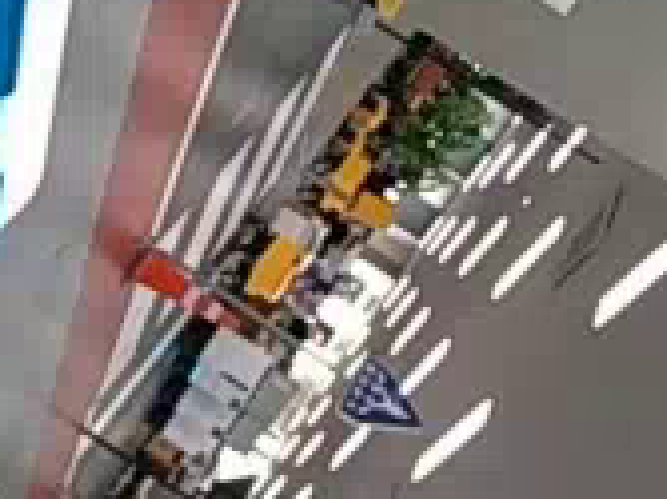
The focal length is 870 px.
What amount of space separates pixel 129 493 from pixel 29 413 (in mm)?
3287

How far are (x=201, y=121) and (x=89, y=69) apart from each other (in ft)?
5.732

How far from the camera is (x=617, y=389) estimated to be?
14.901 ft

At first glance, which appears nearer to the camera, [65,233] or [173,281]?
[65,233]

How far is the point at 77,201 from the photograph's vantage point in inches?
141.81

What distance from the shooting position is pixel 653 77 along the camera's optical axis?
2455mm

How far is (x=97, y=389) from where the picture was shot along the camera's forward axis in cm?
635.7

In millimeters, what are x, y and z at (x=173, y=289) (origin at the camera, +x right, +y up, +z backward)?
(-986, -243, -5249)

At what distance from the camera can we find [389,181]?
10446mm

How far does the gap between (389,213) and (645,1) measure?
778.9cm

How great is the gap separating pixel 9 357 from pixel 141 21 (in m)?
1.826

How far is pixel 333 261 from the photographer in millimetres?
9688

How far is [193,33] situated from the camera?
369.2cm

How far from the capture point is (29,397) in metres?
4.677

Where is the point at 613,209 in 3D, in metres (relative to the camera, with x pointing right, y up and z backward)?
(1.959, 0.287, -6.277)

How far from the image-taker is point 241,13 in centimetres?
415.1

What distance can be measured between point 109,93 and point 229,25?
1.031 m

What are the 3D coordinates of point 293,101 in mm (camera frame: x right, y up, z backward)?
(-320, 1141, -6630)

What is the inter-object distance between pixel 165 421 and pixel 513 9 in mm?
6685
